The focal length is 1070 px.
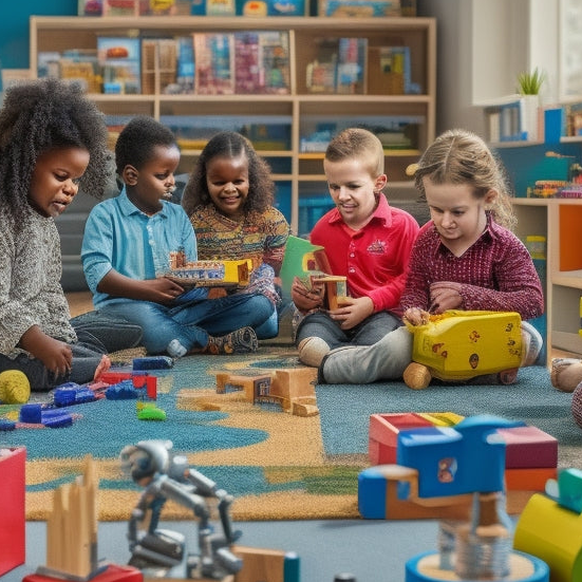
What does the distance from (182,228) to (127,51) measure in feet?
8.00

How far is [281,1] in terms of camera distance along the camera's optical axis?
17.5ft

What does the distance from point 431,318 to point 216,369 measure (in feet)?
1.84

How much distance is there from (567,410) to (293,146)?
3295mm

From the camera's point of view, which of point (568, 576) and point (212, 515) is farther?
point (212, 515)

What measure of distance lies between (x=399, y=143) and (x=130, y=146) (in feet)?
8.31

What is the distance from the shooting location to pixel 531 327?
2507mm

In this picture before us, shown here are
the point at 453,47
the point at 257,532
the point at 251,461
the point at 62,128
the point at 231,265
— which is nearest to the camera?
the point at 257,532

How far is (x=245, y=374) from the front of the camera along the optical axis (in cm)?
245

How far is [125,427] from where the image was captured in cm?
187

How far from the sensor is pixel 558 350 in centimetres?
330

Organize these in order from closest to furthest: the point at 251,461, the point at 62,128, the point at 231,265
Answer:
the point at 251,461
the point at 62,128
the point at 231,265

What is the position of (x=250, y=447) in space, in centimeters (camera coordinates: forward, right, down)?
(173, -6, 25)

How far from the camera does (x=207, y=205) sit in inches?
125

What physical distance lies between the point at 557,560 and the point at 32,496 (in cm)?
69

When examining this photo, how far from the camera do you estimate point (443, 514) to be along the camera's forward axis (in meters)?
1.29

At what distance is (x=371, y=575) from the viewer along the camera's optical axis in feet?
3.90

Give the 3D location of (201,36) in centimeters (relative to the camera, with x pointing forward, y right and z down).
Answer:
(515, -43, -123)

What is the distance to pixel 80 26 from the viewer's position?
17.1 ft

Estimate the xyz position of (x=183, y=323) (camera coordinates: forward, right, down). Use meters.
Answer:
(2.98, -0.30, 0.09)

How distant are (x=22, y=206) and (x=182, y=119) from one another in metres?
3.02

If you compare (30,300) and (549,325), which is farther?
(549,325)

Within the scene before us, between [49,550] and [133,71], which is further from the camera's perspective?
[133,71]
